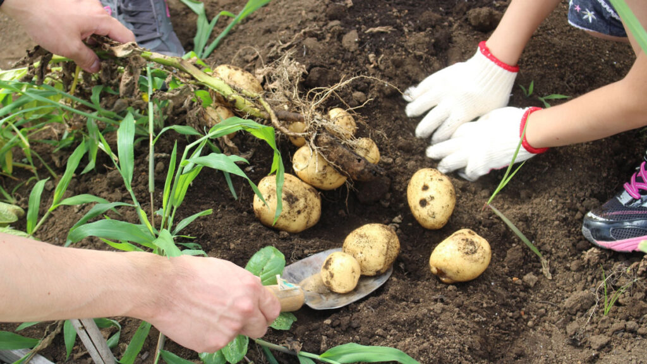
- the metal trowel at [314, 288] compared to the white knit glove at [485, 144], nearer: metal trowel
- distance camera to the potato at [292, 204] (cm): 74.0
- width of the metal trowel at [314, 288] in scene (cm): 6.5
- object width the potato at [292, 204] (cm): 6.9
